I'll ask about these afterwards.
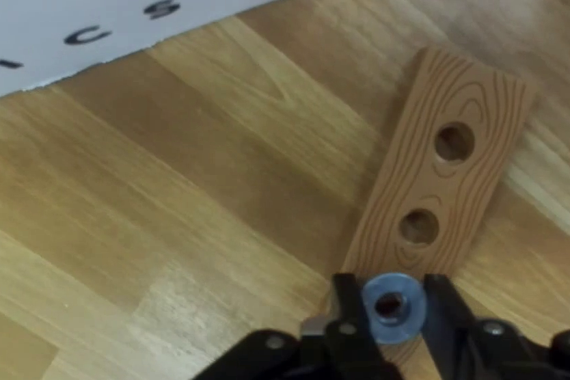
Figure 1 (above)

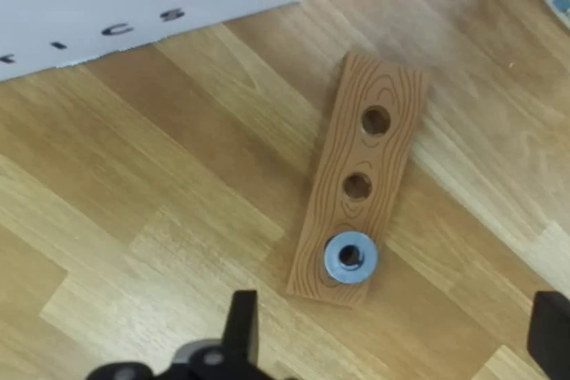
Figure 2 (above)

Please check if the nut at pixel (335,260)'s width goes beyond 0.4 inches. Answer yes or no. Yes
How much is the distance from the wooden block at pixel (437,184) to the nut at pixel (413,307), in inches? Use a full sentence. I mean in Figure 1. Measured in 3D, the distance from the wooden block at pixel (437,184) to the nut at pixel (413,307) is 1.7 inches.
